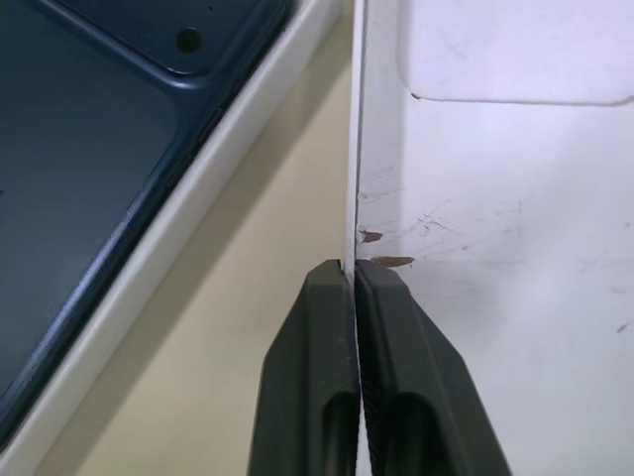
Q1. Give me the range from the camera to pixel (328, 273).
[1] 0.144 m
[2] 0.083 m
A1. [2] 0.083 m

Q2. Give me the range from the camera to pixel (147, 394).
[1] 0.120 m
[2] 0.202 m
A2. [1] 0.120 m

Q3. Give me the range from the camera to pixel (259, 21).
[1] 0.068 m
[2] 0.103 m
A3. [2] 0.103 m

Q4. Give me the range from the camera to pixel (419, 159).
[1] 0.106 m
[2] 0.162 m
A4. [1] 0.106 m

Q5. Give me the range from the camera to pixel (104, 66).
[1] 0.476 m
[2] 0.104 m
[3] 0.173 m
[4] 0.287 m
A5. [2] 0.104 m

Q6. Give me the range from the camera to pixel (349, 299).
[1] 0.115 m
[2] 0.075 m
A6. [2] 0.075 m

